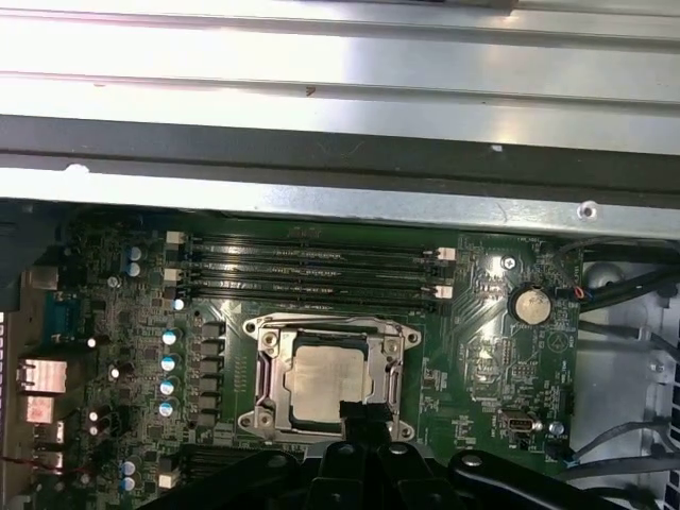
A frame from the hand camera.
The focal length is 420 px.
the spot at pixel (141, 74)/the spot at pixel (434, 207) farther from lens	The spot at pixel (141, 74).
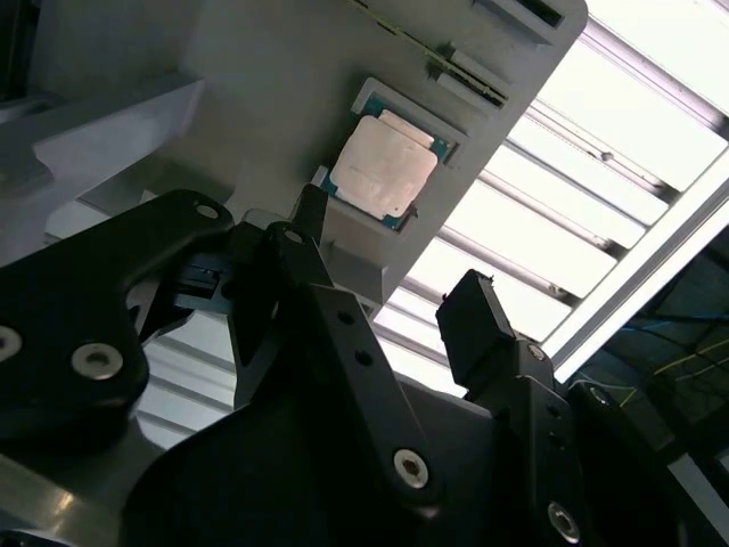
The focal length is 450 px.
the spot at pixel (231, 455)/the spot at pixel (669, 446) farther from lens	The spot at pixel (669, 446).
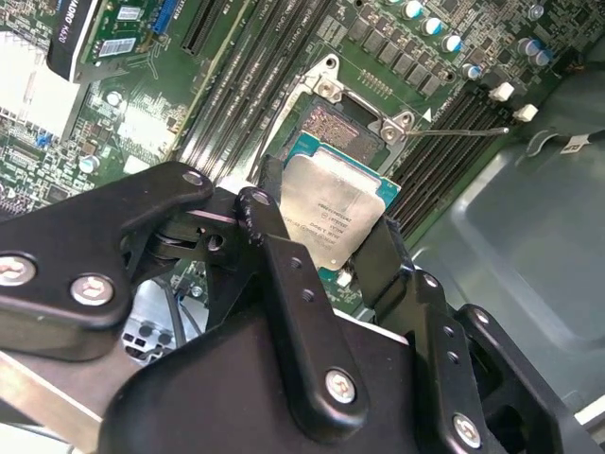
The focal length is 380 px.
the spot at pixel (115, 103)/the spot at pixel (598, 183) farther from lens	The spot at pixel (115, 103).
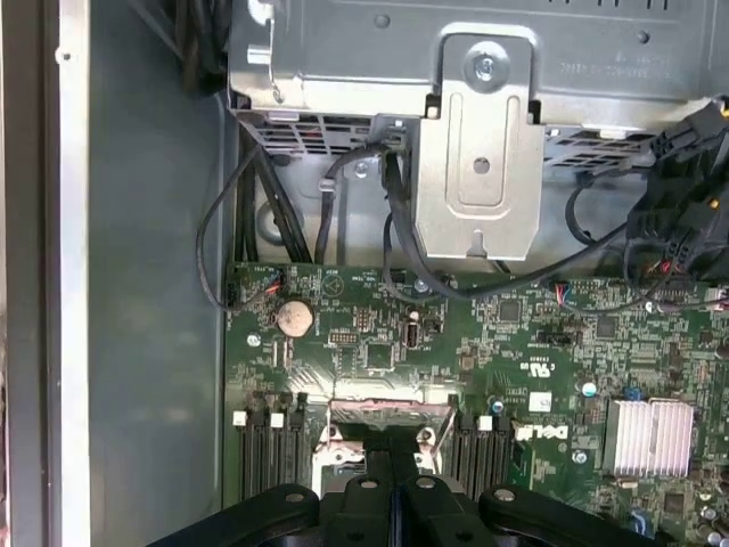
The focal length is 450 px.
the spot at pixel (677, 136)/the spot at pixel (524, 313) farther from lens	The spot at pixel (524, 313).
